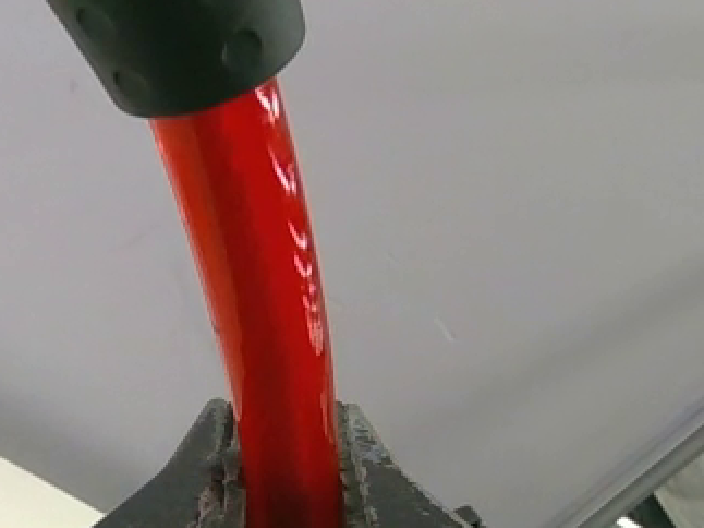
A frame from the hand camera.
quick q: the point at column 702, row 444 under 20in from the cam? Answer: no
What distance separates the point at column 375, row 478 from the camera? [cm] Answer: The point at column 375, row 478 sits about 10.1cm away.
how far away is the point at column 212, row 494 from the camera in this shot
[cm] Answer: Close to 9.6cm.
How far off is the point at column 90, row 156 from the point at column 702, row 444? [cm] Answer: Close to 60.6cm.
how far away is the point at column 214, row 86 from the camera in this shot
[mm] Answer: Around 75mm.
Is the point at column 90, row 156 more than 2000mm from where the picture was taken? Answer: no
